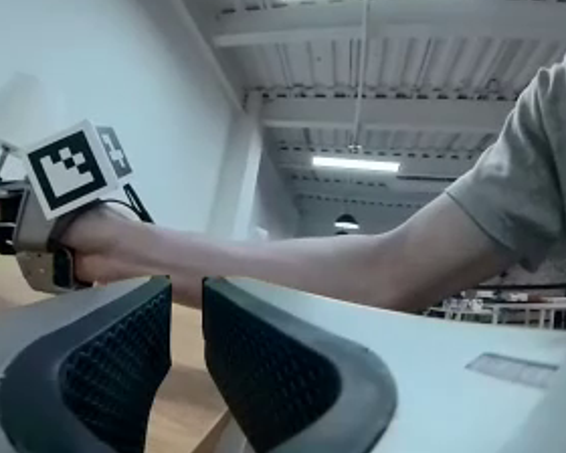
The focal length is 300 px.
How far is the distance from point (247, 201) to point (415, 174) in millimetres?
2673

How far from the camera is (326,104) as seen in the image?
11.403 ft

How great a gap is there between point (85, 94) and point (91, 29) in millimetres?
365

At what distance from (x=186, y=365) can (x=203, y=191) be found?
2.571 m

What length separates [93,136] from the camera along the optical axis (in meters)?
0.208

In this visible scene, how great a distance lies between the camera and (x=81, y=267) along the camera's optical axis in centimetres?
24.7

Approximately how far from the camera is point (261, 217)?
415.0 centimetres

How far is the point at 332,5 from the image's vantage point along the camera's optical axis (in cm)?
215.0

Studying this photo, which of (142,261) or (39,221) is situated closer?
(39,221)

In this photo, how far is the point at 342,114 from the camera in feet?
11.305

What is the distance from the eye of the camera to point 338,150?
454.2 cm

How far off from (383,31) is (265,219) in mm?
2760

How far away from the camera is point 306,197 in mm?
5098

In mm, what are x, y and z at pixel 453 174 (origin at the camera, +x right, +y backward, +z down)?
(2509, -4534, -599)

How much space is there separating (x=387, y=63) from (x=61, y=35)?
2.919 meters

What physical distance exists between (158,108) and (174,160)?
473mm

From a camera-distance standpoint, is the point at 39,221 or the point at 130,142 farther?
the point at 130,142

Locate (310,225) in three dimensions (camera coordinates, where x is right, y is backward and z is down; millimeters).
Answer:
(423, -5088, -13)

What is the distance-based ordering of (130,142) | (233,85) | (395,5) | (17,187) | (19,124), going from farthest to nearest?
(233,85)
(395,5)
(130,142)
(19,124)
(17,187)

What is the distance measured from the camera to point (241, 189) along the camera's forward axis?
315.8 centimetres

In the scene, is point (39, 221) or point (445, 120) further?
point (445, 120)

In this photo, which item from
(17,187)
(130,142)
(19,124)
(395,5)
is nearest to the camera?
(17,187)

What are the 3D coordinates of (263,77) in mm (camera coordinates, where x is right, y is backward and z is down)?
(-145, -3203, -1640)
